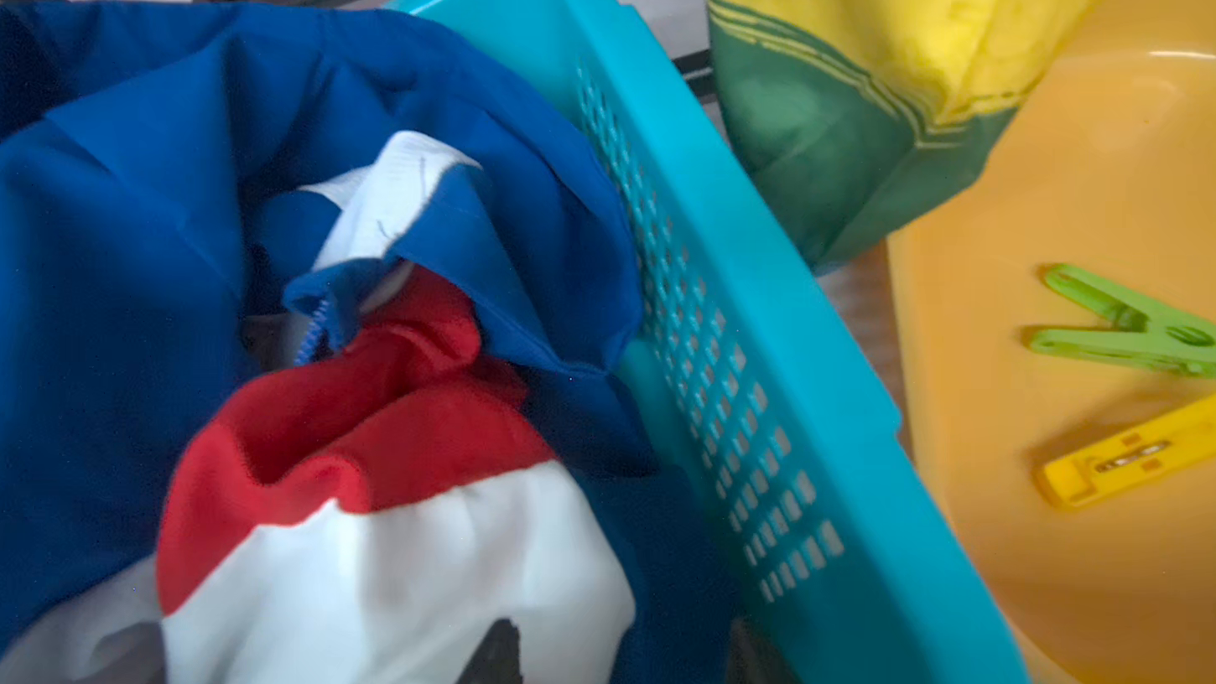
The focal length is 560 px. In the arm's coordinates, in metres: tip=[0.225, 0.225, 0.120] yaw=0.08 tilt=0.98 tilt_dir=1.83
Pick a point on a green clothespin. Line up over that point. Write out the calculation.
Green clothespin: pixel (1141, 334)
Going straight down, the gripper lands at: (708, 650)
Error right in the picture: about 0.150 m
Error up in the picture: about 0.087 m
Picture right, in the arm's axes = (cos(yaw), sin(yaw)) = (cos(0.08), sin(0.08)) = (0.997, 0.080)
Picture up, in the arm's axes = (-sin(yaw), cos(yaw)) = (-0.080, 0.997)
Move = error right * picture right + error up * picture up = 0.150 * (0.997, 0.080) + 0.087 * (-0.080, 0.997) = (0.143, 0.099) m
Goal = tip + move = (0.225, 0.225) + (0.143, 0.099) = (0.368, 0.324) m
Distance to move = sqrt(0.143^2 + 0.099^2) = 0.174 m
Lined up before moving (within 0.02 m)? 0.174 >= 0.02, so no
